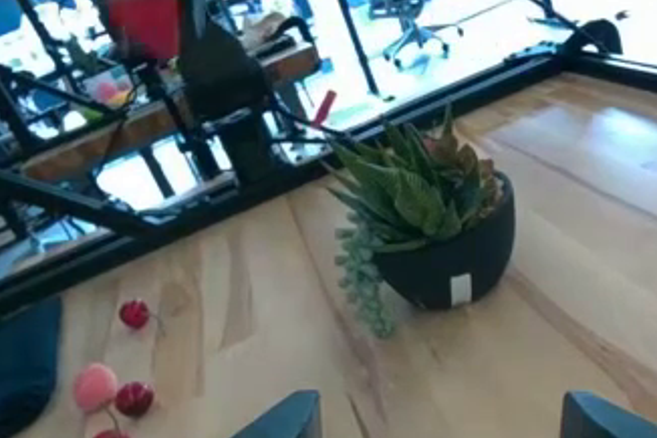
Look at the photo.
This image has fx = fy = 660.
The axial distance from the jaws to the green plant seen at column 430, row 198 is 10.3 inches.
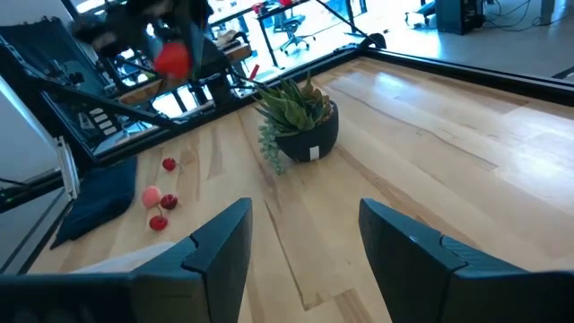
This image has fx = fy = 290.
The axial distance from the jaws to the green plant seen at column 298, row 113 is 10.2 inches.
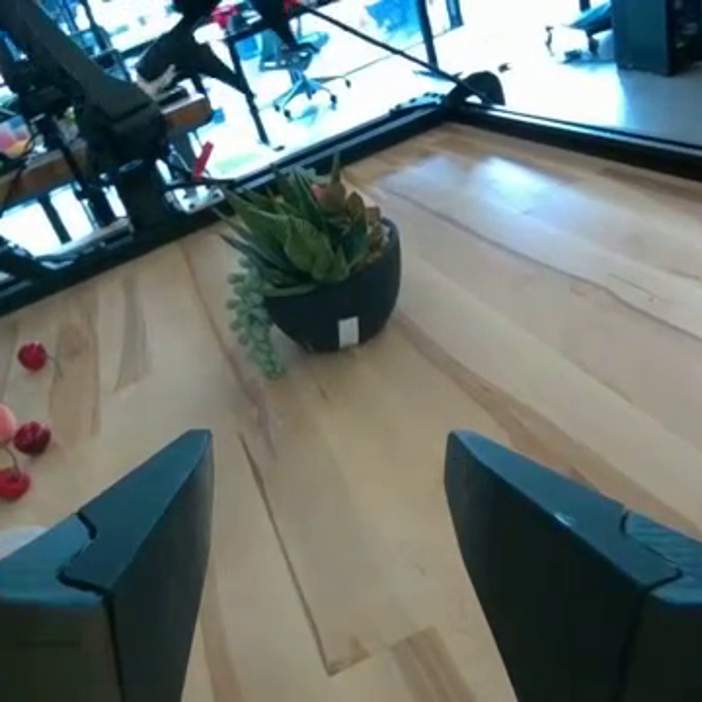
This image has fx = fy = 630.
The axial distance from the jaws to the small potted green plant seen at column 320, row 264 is 10.3 inches.
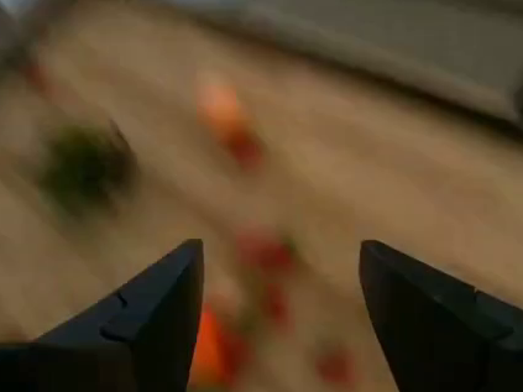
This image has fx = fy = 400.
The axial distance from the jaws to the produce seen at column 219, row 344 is 8.0 inches.
